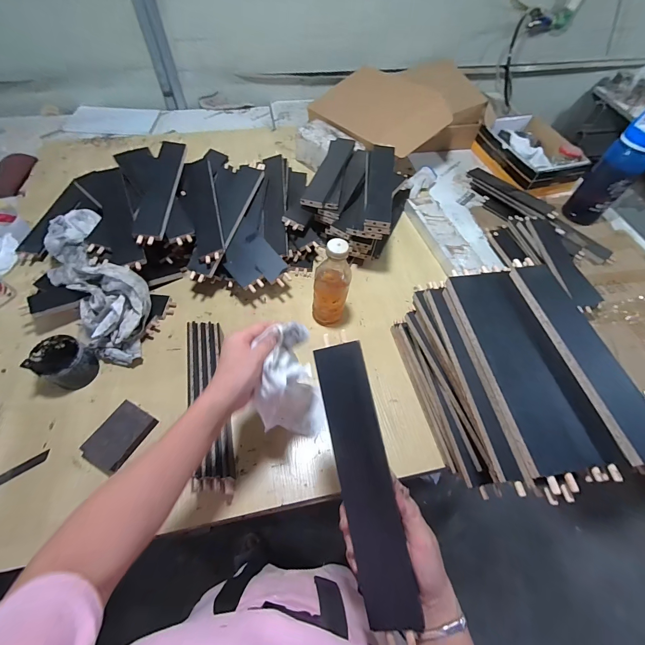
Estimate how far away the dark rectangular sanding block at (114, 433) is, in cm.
53.8
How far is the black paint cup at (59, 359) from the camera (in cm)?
57.7
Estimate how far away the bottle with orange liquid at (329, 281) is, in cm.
63.1
